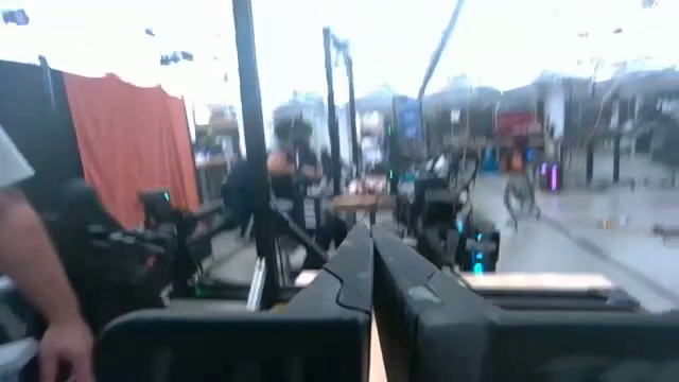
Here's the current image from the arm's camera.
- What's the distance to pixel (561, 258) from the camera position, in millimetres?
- 2747 millimetres
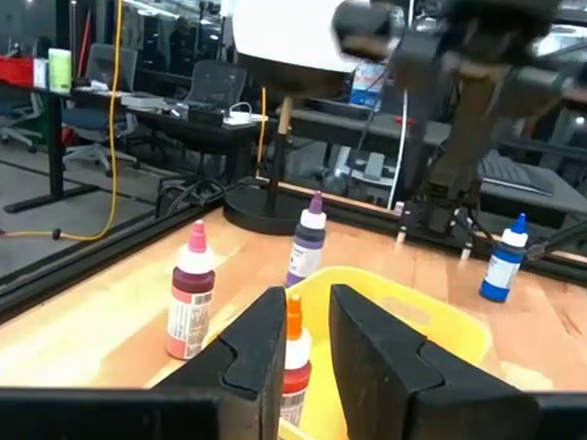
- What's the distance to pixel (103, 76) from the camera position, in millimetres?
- 2795 millimetres
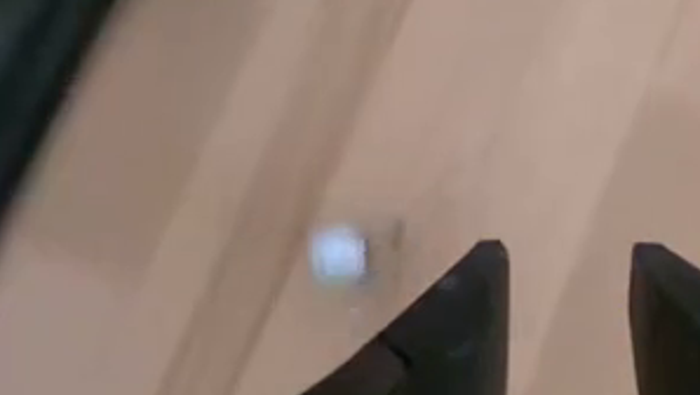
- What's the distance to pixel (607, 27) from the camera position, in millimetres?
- 276 millimetres
